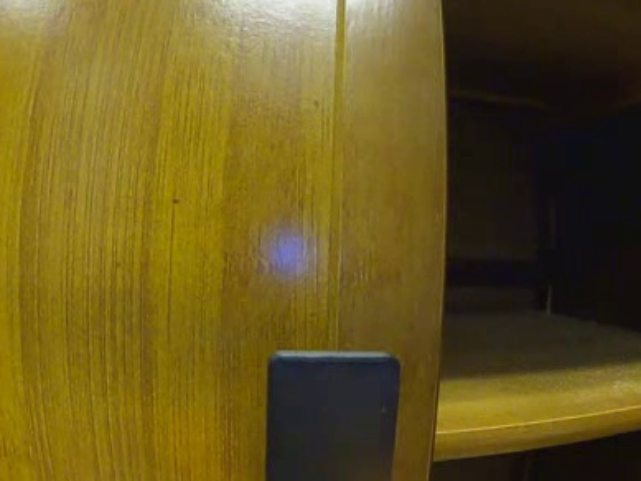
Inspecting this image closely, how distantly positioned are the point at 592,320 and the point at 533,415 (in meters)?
0.30

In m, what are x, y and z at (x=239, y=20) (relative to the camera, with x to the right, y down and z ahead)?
(-0.025, -0.080, 0.153)

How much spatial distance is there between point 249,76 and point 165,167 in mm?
41

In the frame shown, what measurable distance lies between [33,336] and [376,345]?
106 millimetres

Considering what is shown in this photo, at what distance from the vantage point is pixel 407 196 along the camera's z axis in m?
0.16

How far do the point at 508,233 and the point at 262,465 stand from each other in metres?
0.45

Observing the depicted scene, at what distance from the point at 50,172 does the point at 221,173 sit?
2.08 inches

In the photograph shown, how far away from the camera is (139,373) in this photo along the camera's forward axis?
147 millimetres

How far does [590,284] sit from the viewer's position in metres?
0.45

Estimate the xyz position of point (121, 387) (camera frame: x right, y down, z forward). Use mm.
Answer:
(-61, 50, 146)

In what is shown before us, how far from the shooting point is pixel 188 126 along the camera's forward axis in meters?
0.15

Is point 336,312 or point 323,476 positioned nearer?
point 323,476

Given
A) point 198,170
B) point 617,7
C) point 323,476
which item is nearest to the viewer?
point 323,476

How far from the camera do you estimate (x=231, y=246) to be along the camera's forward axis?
0.502 feet

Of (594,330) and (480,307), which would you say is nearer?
(594,330)

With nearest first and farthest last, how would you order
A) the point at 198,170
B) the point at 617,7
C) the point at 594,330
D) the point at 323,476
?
1. the point at 323,476
2. the point at 198,170
3. the point at 617,7
4. the point at 594,330

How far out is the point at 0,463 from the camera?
0.14m

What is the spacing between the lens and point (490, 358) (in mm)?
296

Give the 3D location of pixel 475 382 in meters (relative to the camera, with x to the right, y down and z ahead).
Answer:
(0.074, 0.077, 0.235)

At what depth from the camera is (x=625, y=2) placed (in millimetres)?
212

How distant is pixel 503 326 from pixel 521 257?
15.4 cm

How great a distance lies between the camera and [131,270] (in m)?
0.15

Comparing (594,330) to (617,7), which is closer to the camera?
(617,7)
